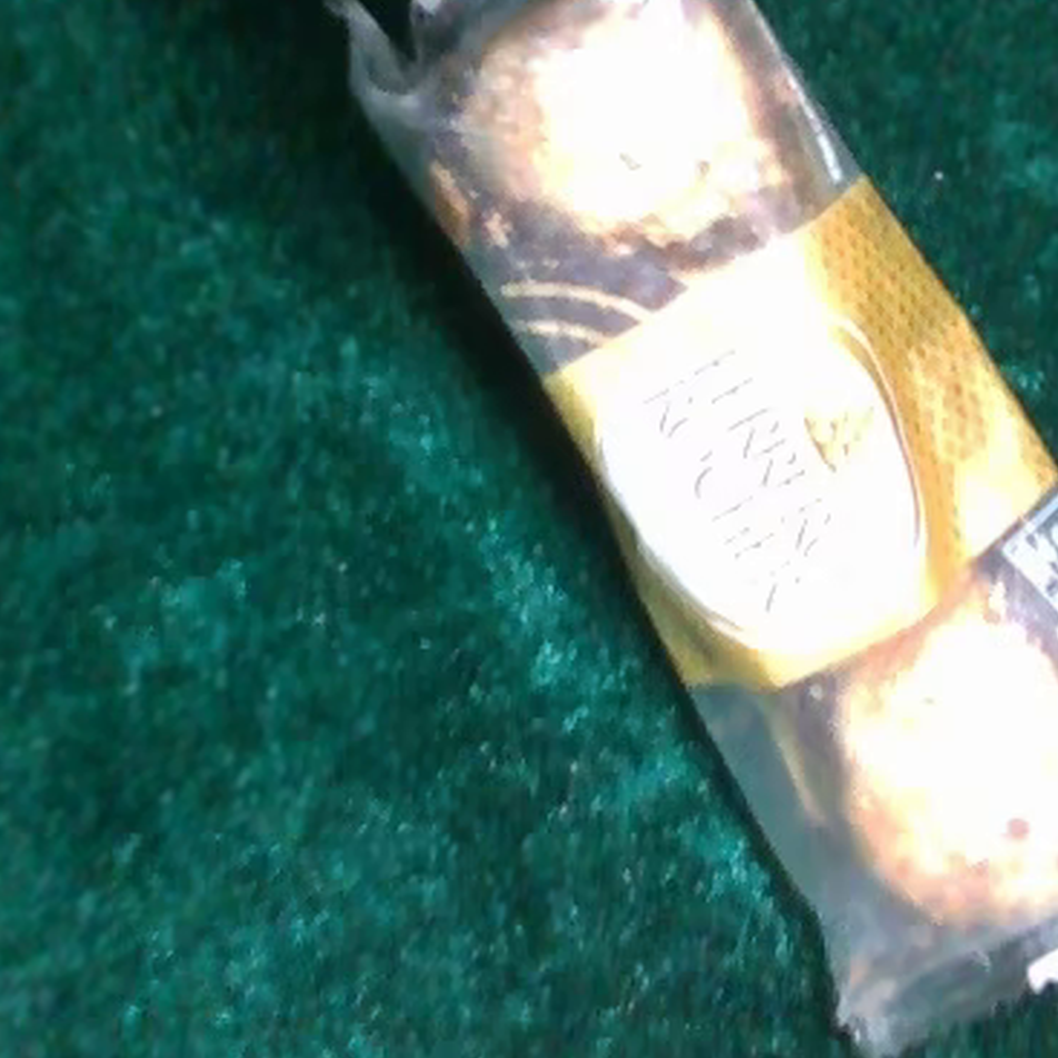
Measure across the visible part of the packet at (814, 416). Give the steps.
Actual size: about 4.8 cm
Edges: (611, 523), (977, 332)
Size in the image = sqrt((977 - 611)^2 + (523 - 332)^2) = 413 px
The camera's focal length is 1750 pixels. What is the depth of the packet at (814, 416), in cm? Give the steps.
Distance = focal length * actual size / size in the image = 1750 * 4.8 / 413 = 20.3 cm
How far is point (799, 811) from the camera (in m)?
0.20
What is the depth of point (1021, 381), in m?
0.21
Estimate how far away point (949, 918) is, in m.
0.20
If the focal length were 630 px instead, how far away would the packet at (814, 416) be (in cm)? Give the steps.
Distance = focal length * actual size / size in the image = 630 * 4.8 / 413 = 7.3 cm
